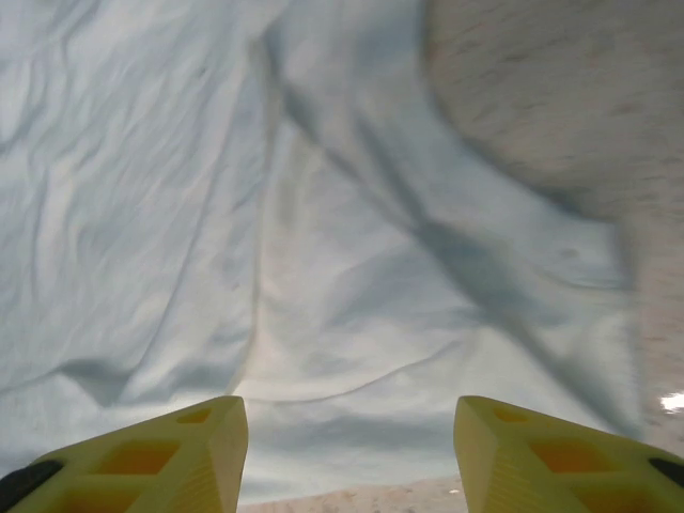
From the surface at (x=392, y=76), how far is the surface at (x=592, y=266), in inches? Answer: 4.4 inches
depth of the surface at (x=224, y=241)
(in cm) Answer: 23.0 centimetres
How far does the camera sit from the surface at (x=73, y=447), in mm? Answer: 68 millimetres
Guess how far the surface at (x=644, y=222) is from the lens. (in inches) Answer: 5.7 inches
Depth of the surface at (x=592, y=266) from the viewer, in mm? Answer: 154 millimetres
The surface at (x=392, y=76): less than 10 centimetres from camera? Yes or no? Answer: no
